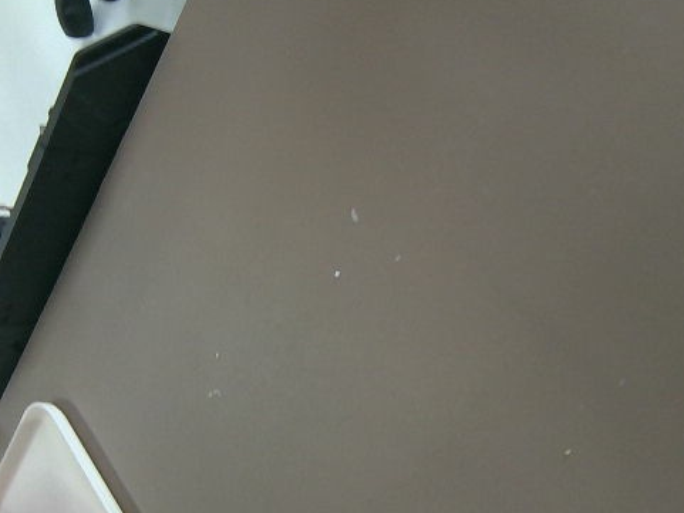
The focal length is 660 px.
### Does the camera see the spot at [239, 138] from a shorter distance than the spot at [632, 346]?
nope

### Does the camera see the spot at [647, 23] from a shorter distance than the spot at [454, 297]?
yep

### Does the camera see the spot at [455, 411] from a shorter distance than the spot at [14, 66]?
yep

### What is the distance between the camera and the spot at [681, 6], in cm? Answer in a sentence.
That's 26.4 cm.

